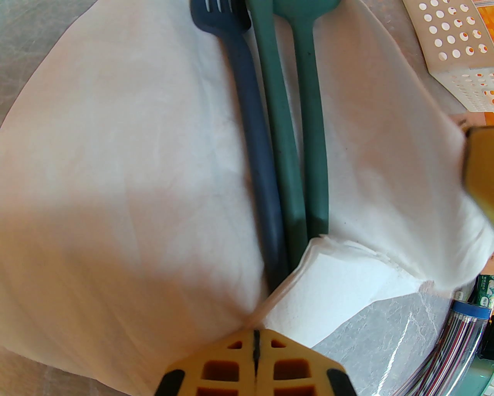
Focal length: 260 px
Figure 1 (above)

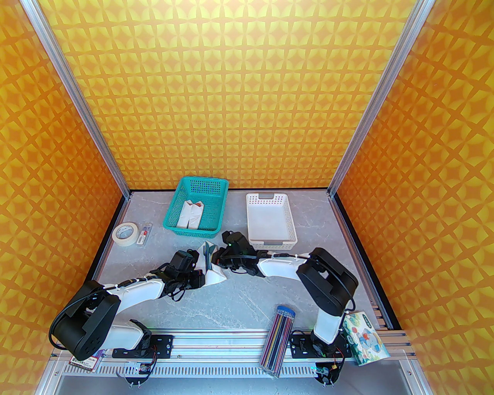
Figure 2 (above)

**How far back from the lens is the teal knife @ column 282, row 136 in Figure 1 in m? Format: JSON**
{"value_m": 0.084}

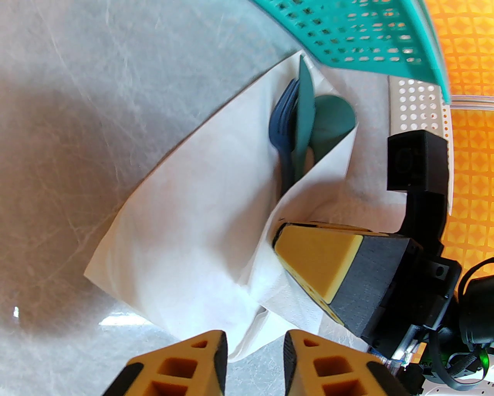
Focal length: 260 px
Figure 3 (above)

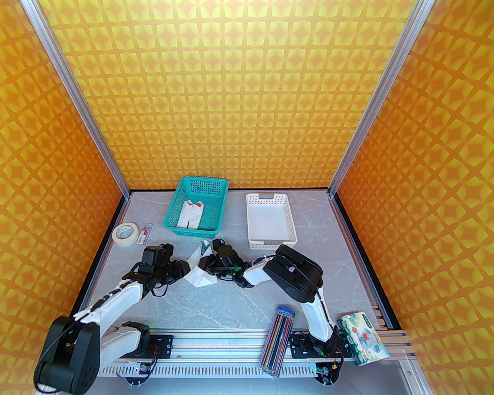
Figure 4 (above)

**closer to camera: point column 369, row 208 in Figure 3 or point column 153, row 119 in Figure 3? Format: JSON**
{"value": "point column 153, row 119 in Figure 3"}

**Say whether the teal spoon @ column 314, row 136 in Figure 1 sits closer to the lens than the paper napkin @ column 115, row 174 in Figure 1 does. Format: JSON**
{"value": false}

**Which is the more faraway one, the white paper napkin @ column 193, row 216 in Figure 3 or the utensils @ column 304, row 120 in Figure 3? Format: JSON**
{"value": "utensils"}

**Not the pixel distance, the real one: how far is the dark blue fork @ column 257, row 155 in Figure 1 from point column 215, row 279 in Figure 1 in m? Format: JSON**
{"value_m": 0.043}

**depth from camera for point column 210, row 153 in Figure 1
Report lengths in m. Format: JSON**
{"value_m": 0.079}

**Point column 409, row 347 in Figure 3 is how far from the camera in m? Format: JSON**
{"value_m": 0.108}

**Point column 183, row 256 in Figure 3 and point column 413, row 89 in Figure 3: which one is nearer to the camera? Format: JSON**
{"value": "point column 183, row 256 in Figure 3"}

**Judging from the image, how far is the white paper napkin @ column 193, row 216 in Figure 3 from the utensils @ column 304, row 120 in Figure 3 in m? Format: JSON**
{"value_m": 0.094}

